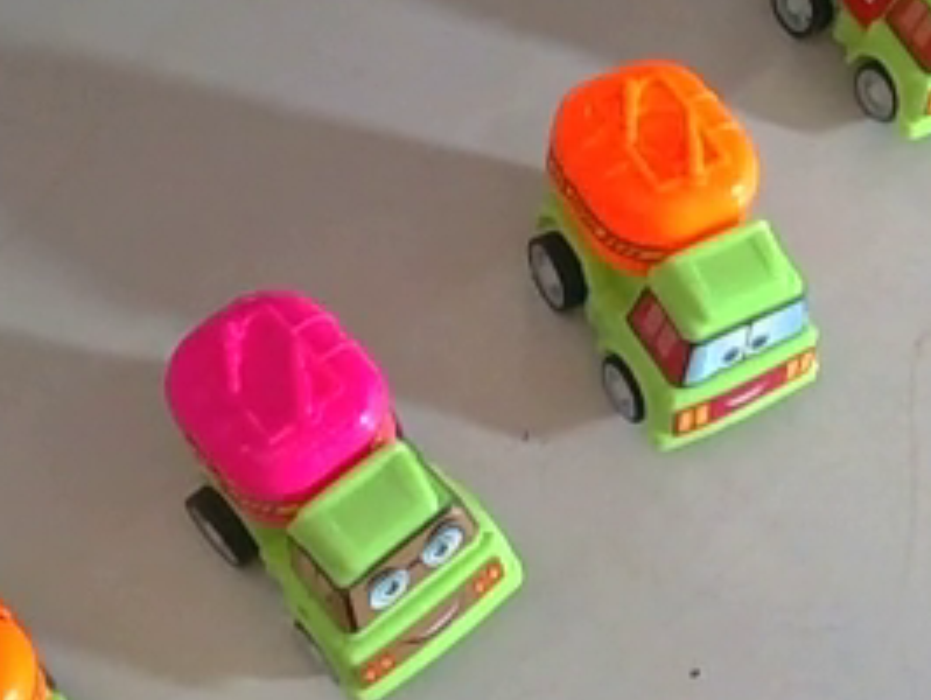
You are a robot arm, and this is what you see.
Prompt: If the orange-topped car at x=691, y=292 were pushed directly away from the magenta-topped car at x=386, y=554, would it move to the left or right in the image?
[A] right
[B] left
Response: [A]

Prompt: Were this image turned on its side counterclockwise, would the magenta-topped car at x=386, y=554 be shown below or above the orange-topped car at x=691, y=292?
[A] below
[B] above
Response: [A]

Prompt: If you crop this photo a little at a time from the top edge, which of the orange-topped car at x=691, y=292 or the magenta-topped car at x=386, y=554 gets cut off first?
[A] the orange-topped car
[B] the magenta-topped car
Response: [A]

